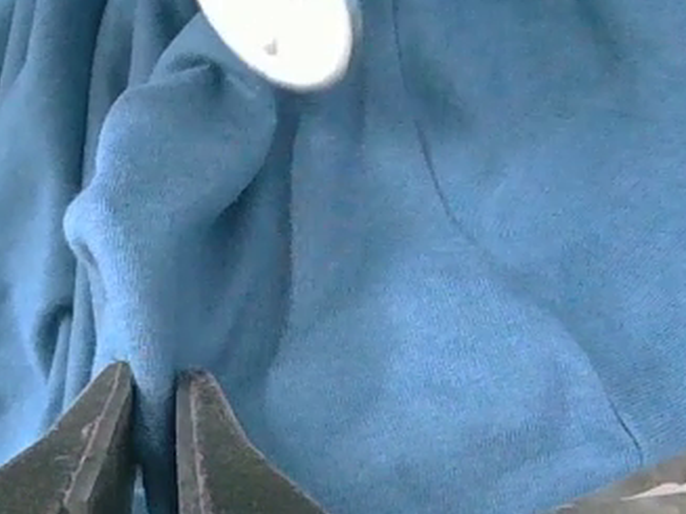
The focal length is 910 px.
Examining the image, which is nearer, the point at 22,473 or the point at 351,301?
the point at 22,473

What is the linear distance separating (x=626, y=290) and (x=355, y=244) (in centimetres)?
5.5

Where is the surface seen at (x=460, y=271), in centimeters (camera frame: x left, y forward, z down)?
(-2.3, 19.4, 0.3)

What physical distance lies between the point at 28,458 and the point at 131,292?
0.052 m

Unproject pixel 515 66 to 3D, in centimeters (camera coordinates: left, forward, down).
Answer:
(-3.7, 21.3, -4.3)

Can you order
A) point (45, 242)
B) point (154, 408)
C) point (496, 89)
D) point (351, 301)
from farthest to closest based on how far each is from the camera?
point (45, 242) > point (496, 89) > point (351, 301) > point (154, 408)

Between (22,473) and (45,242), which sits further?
(45,242)

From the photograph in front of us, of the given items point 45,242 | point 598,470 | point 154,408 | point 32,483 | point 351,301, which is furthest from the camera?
point 45,242

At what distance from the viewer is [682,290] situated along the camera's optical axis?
0.188 m

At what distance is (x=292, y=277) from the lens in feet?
0.641

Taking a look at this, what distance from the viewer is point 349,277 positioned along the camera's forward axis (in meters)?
0.197

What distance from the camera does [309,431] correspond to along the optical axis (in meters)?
0.176

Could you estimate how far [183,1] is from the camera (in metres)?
0.237

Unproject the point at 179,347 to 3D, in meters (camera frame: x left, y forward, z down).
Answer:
(0.028, 0.150, 0.015)

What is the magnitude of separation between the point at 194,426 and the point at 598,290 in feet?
0.353

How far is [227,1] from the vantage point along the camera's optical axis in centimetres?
17.6

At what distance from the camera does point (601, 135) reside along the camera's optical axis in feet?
0.665

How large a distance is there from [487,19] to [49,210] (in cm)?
12.5

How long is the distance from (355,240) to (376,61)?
0.047m

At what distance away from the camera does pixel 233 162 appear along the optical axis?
179 millimetres

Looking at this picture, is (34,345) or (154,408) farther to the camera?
(34,345)

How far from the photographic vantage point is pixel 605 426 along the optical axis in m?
0.175
